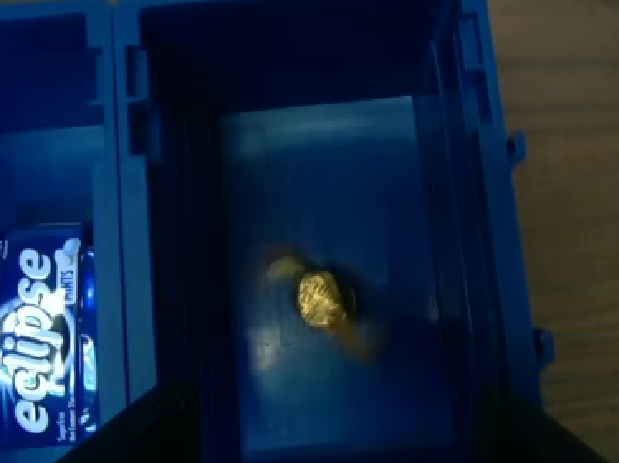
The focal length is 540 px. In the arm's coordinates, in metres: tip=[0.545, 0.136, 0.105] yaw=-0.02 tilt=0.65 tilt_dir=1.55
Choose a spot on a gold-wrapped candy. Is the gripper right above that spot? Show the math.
Gold-wrapped candy: pixel (323, 298)
Going straight down, the gripper lands at: (343, 338)
Error right in the picture ≈ -0.008 m
Error up in the picture ≈ 0.015 m
Picture right, in the arm's axes = (cos(yaw), sin(yaw)) = (cos(-0.02), sin(-0.02)) = (1.000, -0.020)
Picture up, in the arm's axes = (-sin(yaw), cos(yaw)) = (0.020, 1.000)
Move = error right * picture right + error up * picture up = -0.008 * (1.000, -0.020) + 0.015 * (0.020, 1.000) = (-0.008, 0.015) m
Target = tip + move = (0.545, 0.136) + (-0.008, 0.015) = (0.537, 0.151) m
Length of the move = sqrt((-0.008)^2 + 0.015^2) = 0.017 m
Lined up (within 0.02 m)? 0.017 < 0.02, so yes
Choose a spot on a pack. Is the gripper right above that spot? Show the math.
Pack: pixel (33, 338)
Going straight down, the gripper lands at: (343, 338)
Error right in the picture ≈ -0.106 m
Error up in the picture ≈ -0.002 m
Picture right, in the arm's axes = (cos(yaw), sin(yaw)) = (cos(-0.02), sin(-0.02)) = (1.000, -0.020)
Picture up, in the arm's axes = (-sin(yaw), cos(yaw)) = (0.020, 1.000)
Move = error right * picture right + error up * picture up = -0.106 * (1.000, -0.020) + (-0.002) * (0.020, 1.000) = (-0.106, 0.000) m
Target = tip + move = (0.545, 0.136) + (-0.106, 0.000) = (0.439, 0.136) m
Length of the move = sqrt((-0.106)^2 + 0.000^2) = 0.106 m
Lined up (within 0.02 m)? 0.106 >= 0.02, so no
